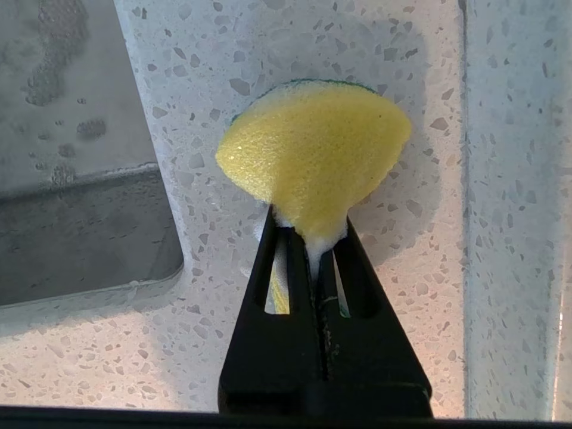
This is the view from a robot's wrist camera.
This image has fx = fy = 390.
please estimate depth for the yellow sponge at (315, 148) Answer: about 100 mm
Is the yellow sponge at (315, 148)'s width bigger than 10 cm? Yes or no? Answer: no
